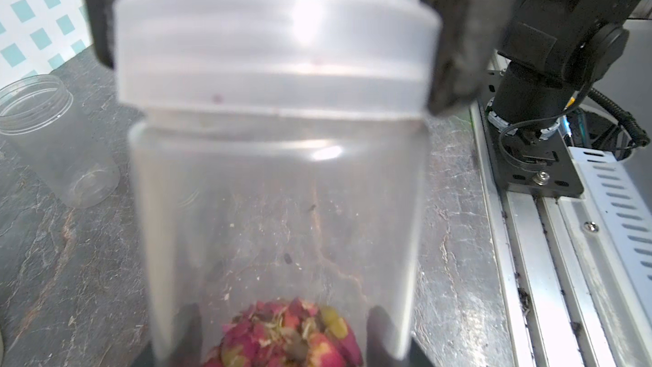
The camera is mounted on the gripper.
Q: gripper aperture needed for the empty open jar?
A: roughly 6.5 cm
